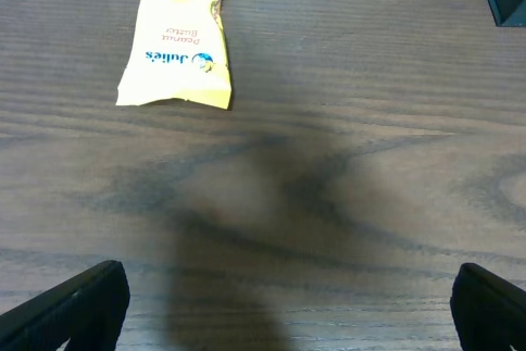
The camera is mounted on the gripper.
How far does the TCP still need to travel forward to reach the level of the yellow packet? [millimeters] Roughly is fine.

Around 137 mm forward.

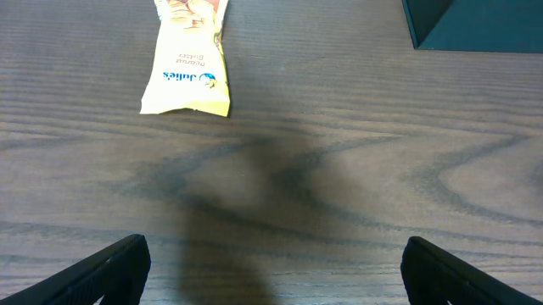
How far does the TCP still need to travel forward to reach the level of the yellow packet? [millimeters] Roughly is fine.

Around 137 mm forward.

